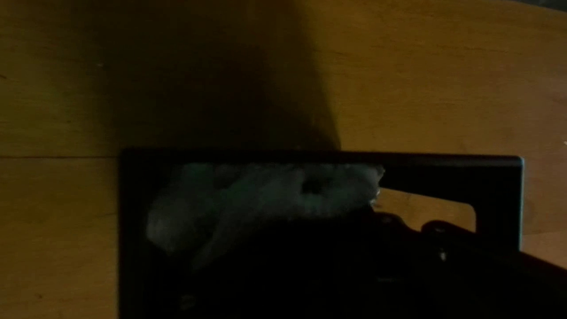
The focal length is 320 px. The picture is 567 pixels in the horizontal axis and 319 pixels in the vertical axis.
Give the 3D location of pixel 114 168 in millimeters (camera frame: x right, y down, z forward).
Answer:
(-103, 4, 196)

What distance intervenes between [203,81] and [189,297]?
0.509 ft

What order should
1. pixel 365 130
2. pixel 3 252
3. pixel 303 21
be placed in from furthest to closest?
pixel 365 130 > pixel 303 21 > pixel 3 252

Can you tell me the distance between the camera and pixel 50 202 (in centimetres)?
18.6

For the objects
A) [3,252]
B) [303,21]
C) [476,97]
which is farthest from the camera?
[476,97]

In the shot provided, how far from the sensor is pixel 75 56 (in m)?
0.187

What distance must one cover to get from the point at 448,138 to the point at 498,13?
124 mm

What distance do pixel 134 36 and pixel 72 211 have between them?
0.360ft

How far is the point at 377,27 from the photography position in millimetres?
252

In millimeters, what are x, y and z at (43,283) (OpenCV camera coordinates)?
(-138, 70, 186)

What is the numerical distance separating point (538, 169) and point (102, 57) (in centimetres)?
38.6

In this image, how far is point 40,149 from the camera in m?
0.183

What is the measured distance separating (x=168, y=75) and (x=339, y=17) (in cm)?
13.1

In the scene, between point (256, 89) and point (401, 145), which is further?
point (401, 145)

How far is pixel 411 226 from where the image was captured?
272 millimetres

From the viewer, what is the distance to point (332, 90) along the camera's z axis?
242mm

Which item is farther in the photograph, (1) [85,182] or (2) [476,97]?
(2) [476,97]

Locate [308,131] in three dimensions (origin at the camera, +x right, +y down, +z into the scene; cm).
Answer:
(1.7, -2.2, 23.7)

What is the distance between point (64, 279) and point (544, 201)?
41.3 centimetres

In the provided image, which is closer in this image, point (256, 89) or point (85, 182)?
point (85, 182)

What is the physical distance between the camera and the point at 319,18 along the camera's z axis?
0.772ft

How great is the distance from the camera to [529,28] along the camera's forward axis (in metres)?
0.306

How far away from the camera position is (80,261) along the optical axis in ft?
0.629
